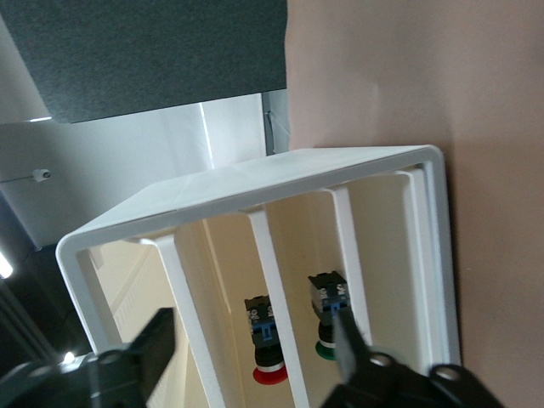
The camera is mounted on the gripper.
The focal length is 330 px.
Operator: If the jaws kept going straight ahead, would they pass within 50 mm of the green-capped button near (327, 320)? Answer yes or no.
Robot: No.
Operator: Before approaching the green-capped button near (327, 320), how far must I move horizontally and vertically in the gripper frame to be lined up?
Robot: 0.060 m to the right, then 0.056 m down.
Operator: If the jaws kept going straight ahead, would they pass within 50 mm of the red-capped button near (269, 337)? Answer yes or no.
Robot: No.
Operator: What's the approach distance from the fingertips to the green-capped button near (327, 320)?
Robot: 0.140 m.
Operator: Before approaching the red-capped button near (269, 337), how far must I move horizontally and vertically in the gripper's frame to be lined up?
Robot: 0.005 m to the right, then 0.071 m down.
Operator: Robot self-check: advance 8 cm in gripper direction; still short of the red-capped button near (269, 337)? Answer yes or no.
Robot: Yes.
